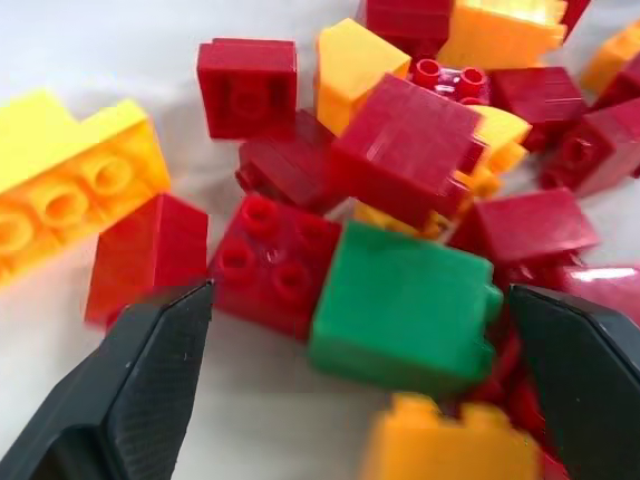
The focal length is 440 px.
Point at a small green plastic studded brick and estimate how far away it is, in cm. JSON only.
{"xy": [409, 304], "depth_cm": 10.7}
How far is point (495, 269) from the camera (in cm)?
11.9
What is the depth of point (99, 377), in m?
0.061
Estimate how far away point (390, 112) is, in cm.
11.3
